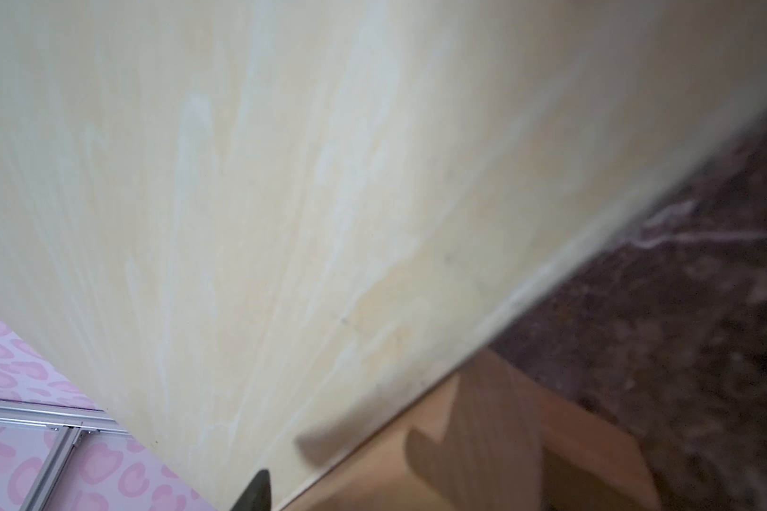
Is the board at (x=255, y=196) right of the gripper or left of it? Tell me briefly.
Left for the board.
The distance from the gripper fingertips to the bare wooden easel is what? Answer in a sentence.
I estimate 6cm.
